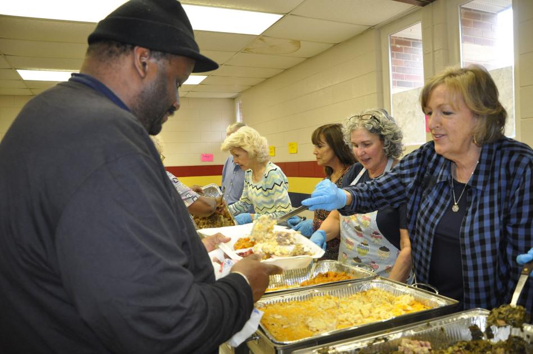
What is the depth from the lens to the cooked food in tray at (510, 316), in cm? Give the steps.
Opposite edges: (487, 316), (529, 318)
Actual size across the line of sight ≈ 14.6 cm
Apparent size = √((529 − 487)² + (318 − 316)²) = 42 px
Focal length ≈ 370 px
Depth = focal length × actual size / apparent size = 370 × 14.6 / 42 = 128.6 cm
